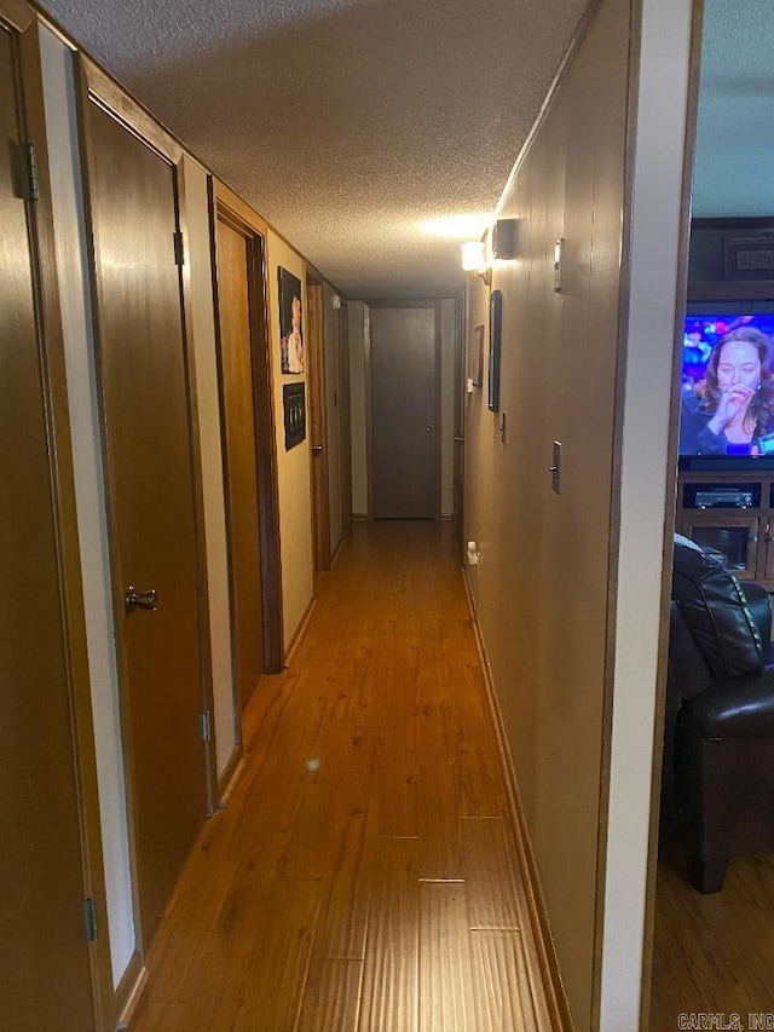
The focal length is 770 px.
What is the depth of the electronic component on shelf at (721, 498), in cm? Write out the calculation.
Edge pixels: (695, 498), (754, 498)
Physical size: about 37.9 cm
Apparent size = 754 - 695 = 59 px
Distance = focal length * physical size / apparent size = 770 * 37.9 / 59 = 494.6 cm
